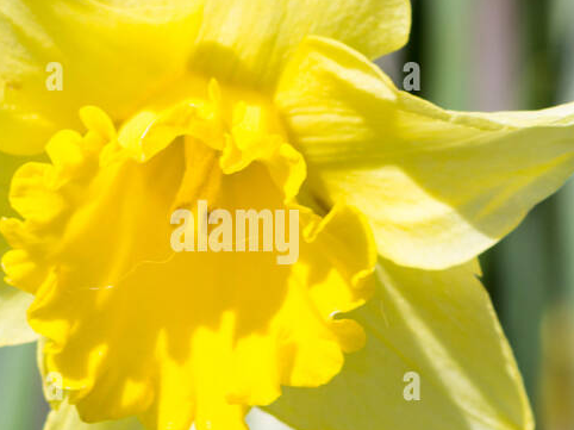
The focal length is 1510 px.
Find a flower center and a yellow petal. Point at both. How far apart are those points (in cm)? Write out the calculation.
Flower center: pixel (183, 263), depth ≈ 17.8 cm
Yellow petal: pixel (429, 155), depth ≈ 15.8 cm
Difference across the image ≈ 2.8 cm
Depth difference = 17.8 − 15.8 = 2.0 cm
Total distance = √(difference across the image² + depth difference²) = √(2.8² + 2.0²) = 3.4 cm
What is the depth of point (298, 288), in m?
0.170
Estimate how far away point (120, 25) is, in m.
0.161
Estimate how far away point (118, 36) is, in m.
0.162
